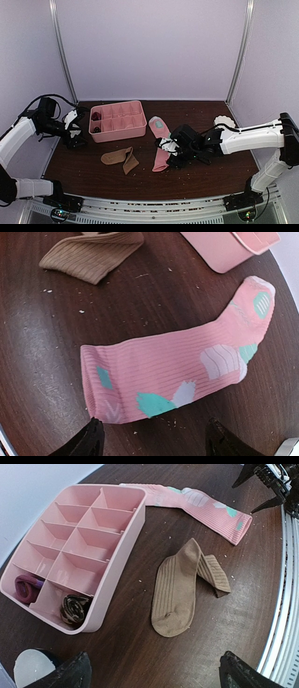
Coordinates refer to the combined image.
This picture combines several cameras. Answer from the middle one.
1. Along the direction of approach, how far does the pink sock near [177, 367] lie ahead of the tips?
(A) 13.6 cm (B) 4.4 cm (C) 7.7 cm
(C)
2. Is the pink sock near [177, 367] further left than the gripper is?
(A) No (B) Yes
(A)
